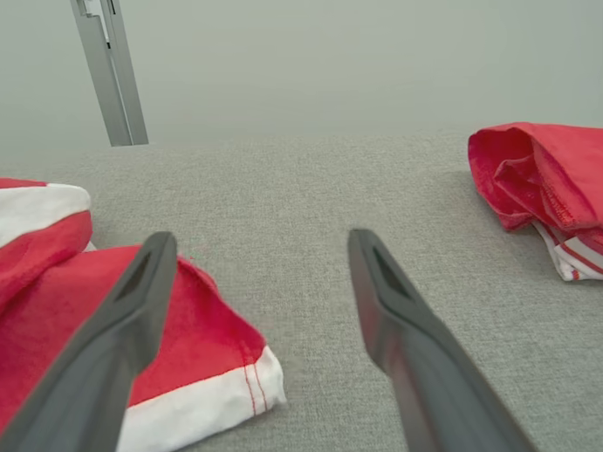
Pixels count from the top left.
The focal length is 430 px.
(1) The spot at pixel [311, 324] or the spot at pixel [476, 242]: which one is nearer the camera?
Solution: The spot at pixel [311, 324], it seems.
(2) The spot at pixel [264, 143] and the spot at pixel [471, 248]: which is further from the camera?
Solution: The spot at pixel [264, 143] is further away.
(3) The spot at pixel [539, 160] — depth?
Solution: Around 272 millimetres.
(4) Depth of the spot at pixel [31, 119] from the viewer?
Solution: About 727 millimetres from the camera.
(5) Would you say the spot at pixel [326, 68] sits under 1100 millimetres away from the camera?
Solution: yes
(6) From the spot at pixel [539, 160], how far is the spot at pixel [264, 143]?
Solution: roughly 255 millimetres
